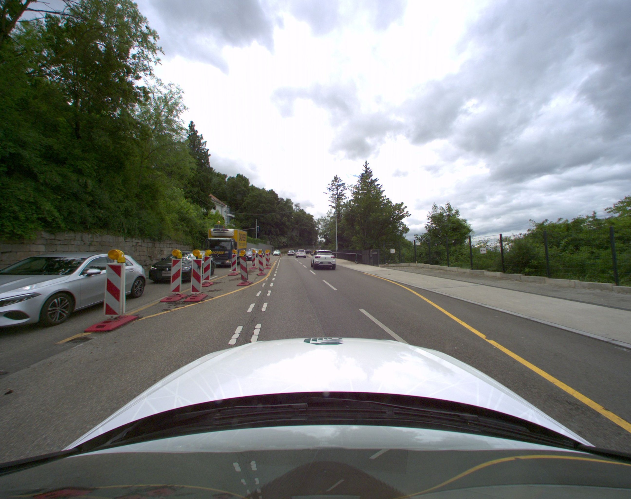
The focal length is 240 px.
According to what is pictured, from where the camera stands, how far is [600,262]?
9540mm

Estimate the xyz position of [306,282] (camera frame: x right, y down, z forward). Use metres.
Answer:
(-0.65, 1.57, 11.06)

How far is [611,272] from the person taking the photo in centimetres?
941

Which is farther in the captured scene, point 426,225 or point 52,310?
point 426,225

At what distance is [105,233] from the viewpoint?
461 inches

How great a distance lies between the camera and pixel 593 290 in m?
7.92

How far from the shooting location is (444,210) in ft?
69.6

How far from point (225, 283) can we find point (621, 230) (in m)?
18.5

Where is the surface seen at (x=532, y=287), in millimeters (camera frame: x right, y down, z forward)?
(7869, 1454, 8763)

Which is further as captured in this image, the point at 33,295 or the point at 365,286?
the point at 365,286

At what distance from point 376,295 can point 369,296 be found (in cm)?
39

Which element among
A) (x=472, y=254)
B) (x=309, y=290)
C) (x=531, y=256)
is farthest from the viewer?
(x=472, y=254)

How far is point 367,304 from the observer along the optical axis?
666 cm

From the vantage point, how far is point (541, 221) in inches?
548

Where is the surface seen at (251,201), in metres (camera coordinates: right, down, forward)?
(-22.63, -15.15, 78.58)

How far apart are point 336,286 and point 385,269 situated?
27.8 ft

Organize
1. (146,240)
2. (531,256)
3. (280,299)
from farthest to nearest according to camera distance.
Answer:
(146,240) > (531,256) > (280,299)

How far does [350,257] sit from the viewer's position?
29074 mm

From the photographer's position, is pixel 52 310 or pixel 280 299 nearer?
pixel 52 310

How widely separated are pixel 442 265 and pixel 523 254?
23.2ft

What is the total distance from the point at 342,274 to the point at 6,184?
45.7ft

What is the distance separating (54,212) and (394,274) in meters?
15.4

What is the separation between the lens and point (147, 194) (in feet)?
52.5
